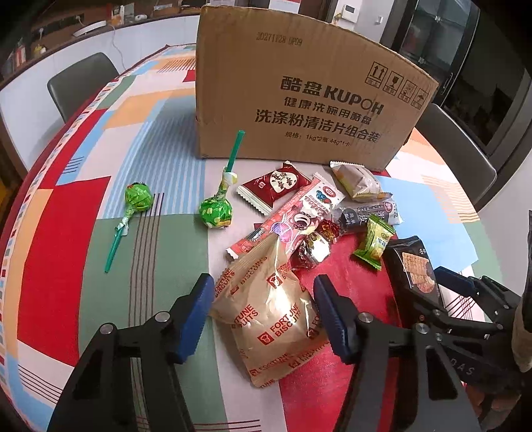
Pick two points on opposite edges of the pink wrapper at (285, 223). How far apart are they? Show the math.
Physical size ≈ 3.1 cm
Opposite edges: (275, 212), (301, 241)
Size in the image = √((301 − 275)² + (241 − 212)²) = 39 px
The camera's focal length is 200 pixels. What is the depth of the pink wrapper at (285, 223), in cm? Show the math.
Depth = focal length × physical size / size in the image = 200 × 3.1 / 39 = 15.9 cm
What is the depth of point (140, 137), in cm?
20.7
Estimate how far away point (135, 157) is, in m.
0.186
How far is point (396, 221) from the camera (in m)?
0.187
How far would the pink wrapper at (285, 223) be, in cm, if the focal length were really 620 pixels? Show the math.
Depth = focal length × physical size / size in the image = 620 × 3.1 / 39 = 49.3 cm
